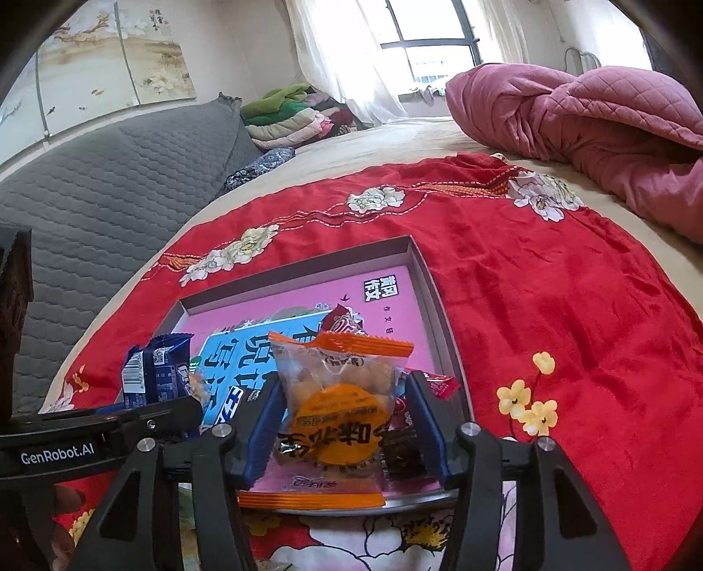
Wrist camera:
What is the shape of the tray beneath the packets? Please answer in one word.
Rectangular
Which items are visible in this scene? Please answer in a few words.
Gripper, snack packets, tray, red floral cloth, pink quilt, folded clothes, curtains, window
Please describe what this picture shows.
A black robotic gripper holds a clear and orange snack packet above a tray of packaged items on a red floral cloth, with folded bedding and a bright window in the background.
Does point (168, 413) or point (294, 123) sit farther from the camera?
point (294, 123)
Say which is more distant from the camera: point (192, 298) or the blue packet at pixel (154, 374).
point (192, 298)
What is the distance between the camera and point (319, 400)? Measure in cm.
9.7
